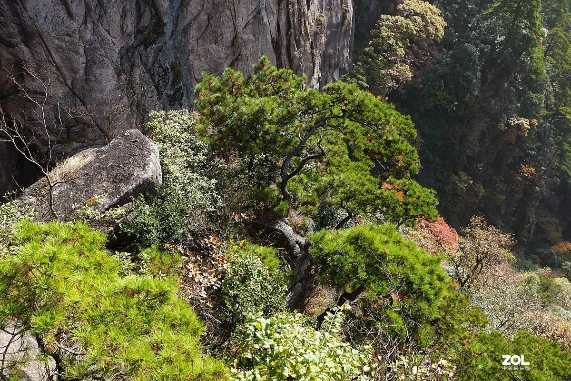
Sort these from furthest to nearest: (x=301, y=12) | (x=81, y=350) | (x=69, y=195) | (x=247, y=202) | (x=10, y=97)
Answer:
(x=301, y=12)
(x=10, y=97)
(x=247, y=202)
(x=69, y=195)
(x=81, y=350)

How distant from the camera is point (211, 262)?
15.2 feet

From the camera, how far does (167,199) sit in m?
4.94

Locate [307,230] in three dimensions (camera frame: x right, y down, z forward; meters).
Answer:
(0.48, 0.88, 7.01)

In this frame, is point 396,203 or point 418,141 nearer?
point 396,203

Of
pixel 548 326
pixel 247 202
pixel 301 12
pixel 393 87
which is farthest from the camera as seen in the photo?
pixel 393 87

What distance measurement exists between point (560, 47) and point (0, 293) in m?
34.9

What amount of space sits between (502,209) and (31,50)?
25876mm

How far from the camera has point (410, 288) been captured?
15.4 feet

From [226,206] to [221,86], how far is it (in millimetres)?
2804

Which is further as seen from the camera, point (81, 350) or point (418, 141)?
point (418, 141)

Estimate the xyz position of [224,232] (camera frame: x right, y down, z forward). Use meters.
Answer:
(-1.01, 0.69, 5.25)

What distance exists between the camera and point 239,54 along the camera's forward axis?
11.8 meters

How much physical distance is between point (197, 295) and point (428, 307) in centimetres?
331

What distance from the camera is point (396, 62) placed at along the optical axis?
18.8 m

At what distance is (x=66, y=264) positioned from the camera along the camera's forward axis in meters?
1.95

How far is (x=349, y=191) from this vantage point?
641 cm

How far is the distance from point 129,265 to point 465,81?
21448 millimetres

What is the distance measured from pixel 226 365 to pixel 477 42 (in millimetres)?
23757

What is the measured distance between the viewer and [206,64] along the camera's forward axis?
11.3 m

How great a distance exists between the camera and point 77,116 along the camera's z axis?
29.0 ft

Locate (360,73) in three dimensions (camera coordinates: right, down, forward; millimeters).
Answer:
(4405, -6823, 18531)

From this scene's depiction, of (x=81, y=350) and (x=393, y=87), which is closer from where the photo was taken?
(x=81, y=350)
